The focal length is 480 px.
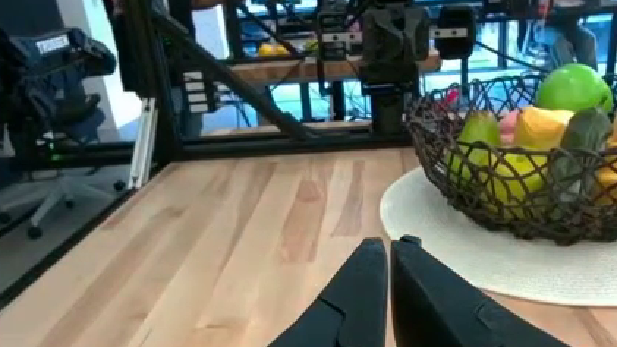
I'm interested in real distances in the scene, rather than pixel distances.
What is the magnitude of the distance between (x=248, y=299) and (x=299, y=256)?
2.90 inches

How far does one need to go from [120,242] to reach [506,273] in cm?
39.8

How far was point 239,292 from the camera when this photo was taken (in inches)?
16.44

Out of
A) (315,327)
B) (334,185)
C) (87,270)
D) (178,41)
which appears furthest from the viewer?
(178,41)

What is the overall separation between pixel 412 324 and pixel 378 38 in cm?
50.9

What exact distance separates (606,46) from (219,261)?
3709mm

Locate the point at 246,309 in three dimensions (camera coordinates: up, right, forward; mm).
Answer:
(-112, -50, 393)

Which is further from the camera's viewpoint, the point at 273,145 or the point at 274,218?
the point at 273,145

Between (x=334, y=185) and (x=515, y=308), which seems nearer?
(x=515, y=308)

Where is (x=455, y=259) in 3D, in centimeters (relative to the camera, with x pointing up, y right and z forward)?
(-7.7, 13.1, 41.4)

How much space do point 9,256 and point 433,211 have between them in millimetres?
2560

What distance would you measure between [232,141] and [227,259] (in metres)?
0.35

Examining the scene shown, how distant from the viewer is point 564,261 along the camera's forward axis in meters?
0.39

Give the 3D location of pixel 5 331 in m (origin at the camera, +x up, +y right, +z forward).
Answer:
(-0.130, -0.248, 0.407)

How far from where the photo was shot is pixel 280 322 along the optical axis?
37.1cm

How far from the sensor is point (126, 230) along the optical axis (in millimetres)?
560

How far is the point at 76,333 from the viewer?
15.44 inches

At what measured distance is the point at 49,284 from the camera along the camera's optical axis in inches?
18.45

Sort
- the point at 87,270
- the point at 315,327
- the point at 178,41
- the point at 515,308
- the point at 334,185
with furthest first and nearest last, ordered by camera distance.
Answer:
the point at 178,41, the point at 334,185, the point at 87,270, the point at 515,308, the point at 315,327

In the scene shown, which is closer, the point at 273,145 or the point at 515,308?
the point at 515,308

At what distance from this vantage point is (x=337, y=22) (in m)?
0.58

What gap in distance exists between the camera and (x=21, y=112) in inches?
33.10

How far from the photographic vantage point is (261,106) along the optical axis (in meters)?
0.74
